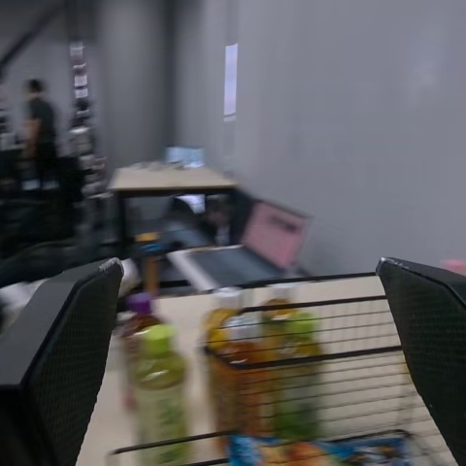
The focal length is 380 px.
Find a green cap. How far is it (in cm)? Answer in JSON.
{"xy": [158, 335], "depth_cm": 38.6}
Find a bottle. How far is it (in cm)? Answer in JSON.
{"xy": [158, 379], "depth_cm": 38.2}
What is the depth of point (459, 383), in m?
0.071
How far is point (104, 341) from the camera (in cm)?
8.7
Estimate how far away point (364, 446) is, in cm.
32.1
